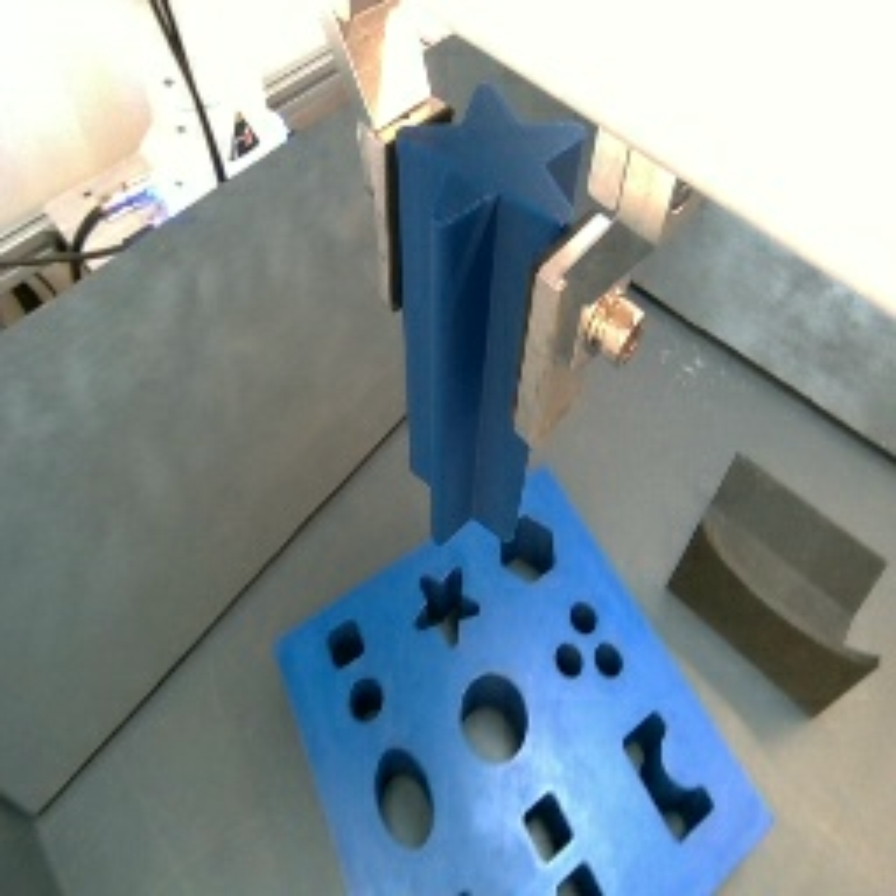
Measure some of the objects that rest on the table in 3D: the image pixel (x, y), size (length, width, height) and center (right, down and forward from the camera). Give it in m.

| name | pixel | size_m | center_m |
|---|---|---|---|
| dark gray curved block | [782, 582] | [0.118, 0.110, 0.066] | [0.254, 0.069, 0.419] |

